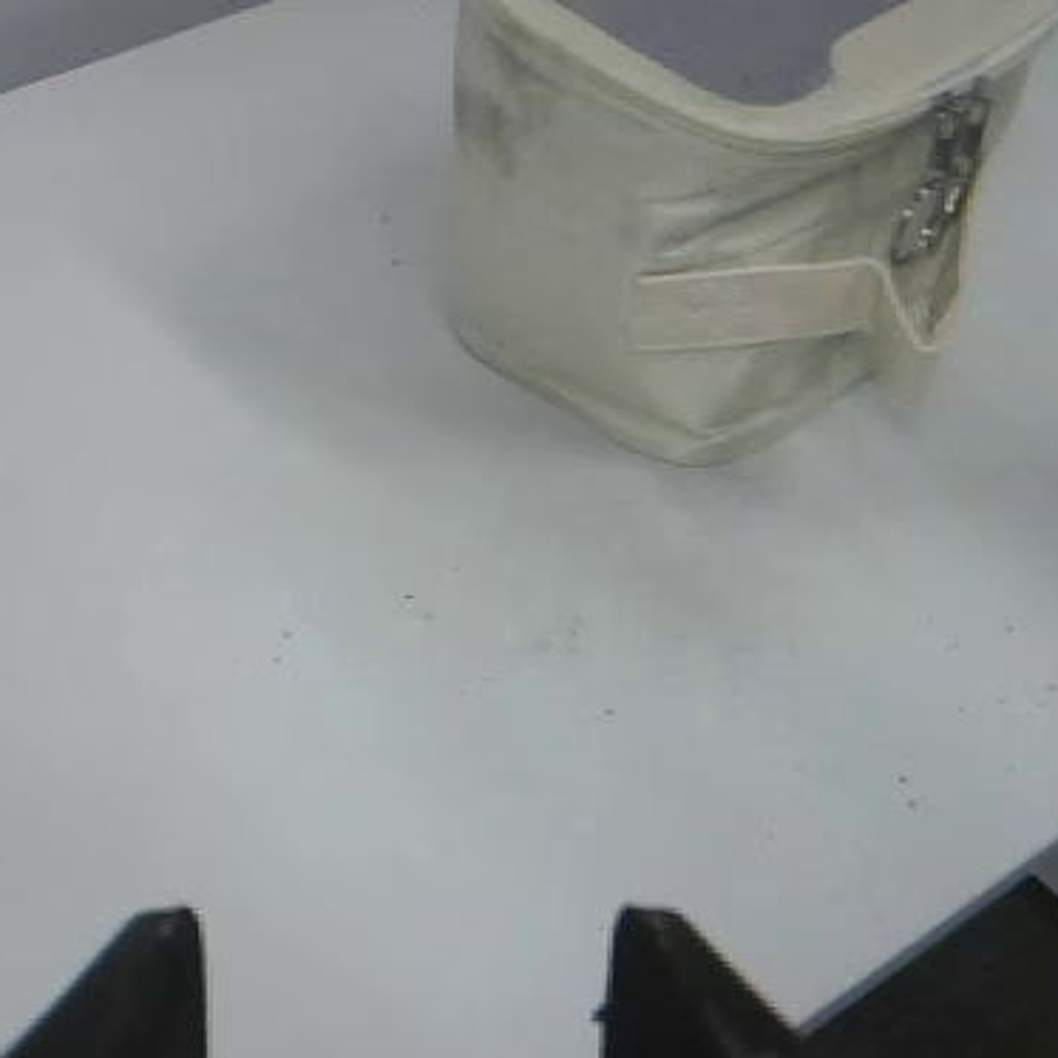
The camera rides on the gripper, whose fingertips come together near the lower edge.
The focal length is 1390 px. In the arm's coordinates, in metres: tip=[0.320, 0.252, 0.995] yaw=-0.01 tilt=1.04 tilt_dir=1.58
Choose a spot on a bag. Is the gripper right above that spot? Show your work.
Bag: at (713, 191)
Going straight down, the gripper lands: below the picture
Gap right in the picture ≈ 0.086 m
Gap up in the picture ≈ 0.291 m
Picture right, in the arm's axes = (cos(yaw), sin(yaw)) = (cos(-0.01), sin(-0.01)) = (1.000, -0.010)
Picture up, in the arm's axes = (-sin(yaw), cos(yaw)) = (0.010, 1.000)
Move = gap right × picture right + gap up × picture up = 0.086 × (1.000, -0.010) + 0.291 × (0.010, 1.000) = (0.089, 0.290) m
Target = tip + move = (0.320, 0.252) + (0.089, 0.290) = (0.409, 0.542) m
Distance to move = √(0.089² + 0.290²) = 0.303 m
Lined up (within 0.02 m)? 0.303 ≥ 0.02, so no
